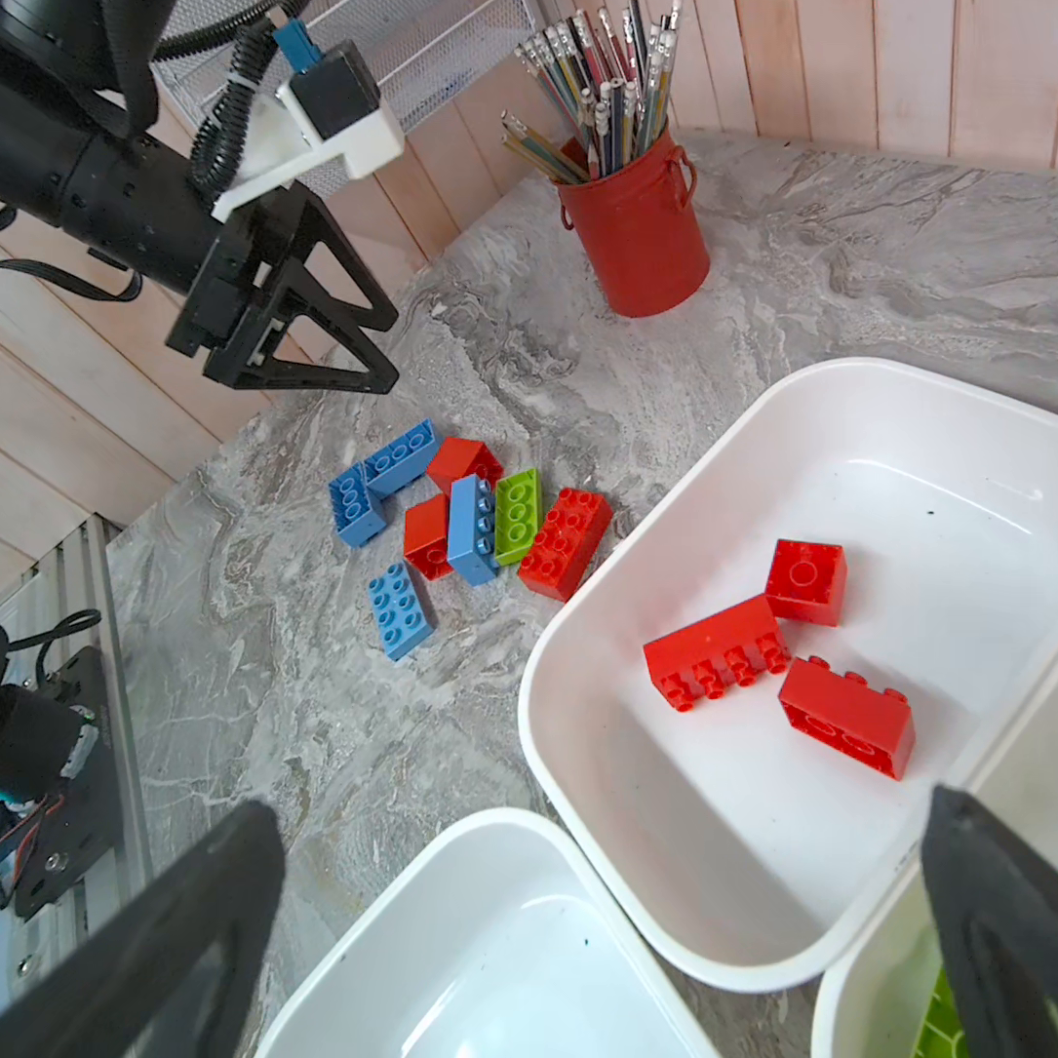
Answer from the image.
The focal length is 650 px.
Q: What's the actual width across the red pencil cup near <639, 232>?
A: 86 millimetres
